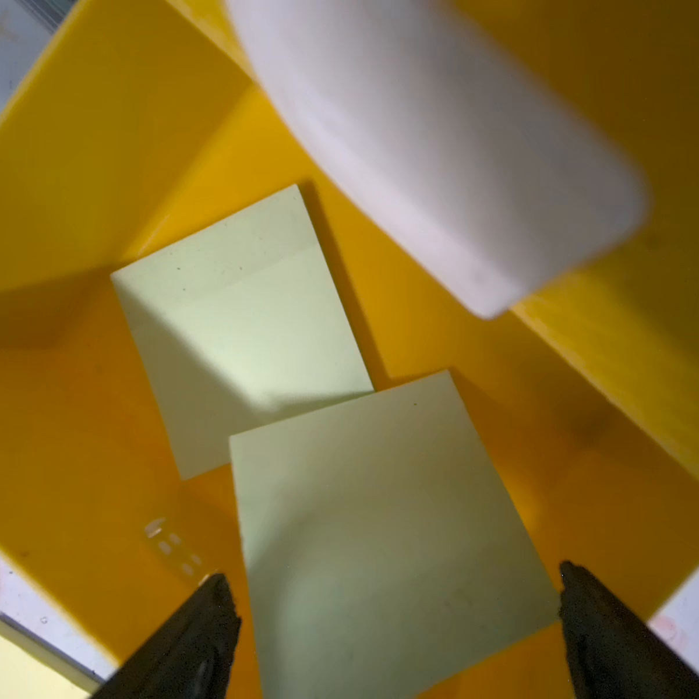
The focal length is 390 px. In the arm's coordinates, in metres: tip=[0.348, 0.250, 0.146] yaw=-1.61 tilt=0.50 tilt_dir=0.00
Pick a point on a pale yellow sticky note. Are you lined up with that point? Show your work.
Pale yellow sticky note: at (10, 668)
Spot straight below the gripper: (402, 464)
Error right in the picture ≈ -0.229 m
Error up in the picture ≈ -0.112 m
Picture right, in the arm's axes = (cos(yaw), sin(yaw)) = (cos(-1.61), sin(-1.61)) = (-0.039, -0.999)
Picture up, in the arm's axes = (-sin(yaw), cos(yaw)) = (0.999, -0.039)
Move = error right × picture right + error up × picture up = -0.229 × (-0.039, -0.999) + (-0.112) × (0.999, -0.039) = (-0.103, 0.233) m
New position = tip + move = (0.348, 0.250) + (-0.103, 0.233) = (0.245, 0.483) m
Distance to move = √((-0.103)² + 0.233²) = 0.255 m
Lined up (within 0.02 m)? 0.255 ≥ 0.02, so no
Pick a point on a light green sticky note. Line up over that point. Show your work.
Light green sticky note: at (243, 338)
Spot straight below the gripper: (402, 464)
Error right in the picture ≈ -0.065 m
Error up in the picture ≈ 0.061 m
Picture right, in the arm's axes = (cos(yaw), sin(yaw)) = (cos(-1.61), sin(-1.61)) = (-0.039, -0.999)
Picture up, in the arm's axes = (-sin(yaw), cos(yaw)) = (0.999, -0.039)
Move = error right × picture right + error up × picture up = -0.065 × (-0.039, -0.999) + 0.061 × (0.999, -0.039) = (0.063, 0.063) m
New position = tip + move = (0.348, 0.250) + (0.063, 0.063) = (0.411, 0.313) m
Distance to move = √(0.063² + 0.063²) = 0.089 m
Lined up already (within 0.02 m)? 0.089 ≥ 0.02, so no
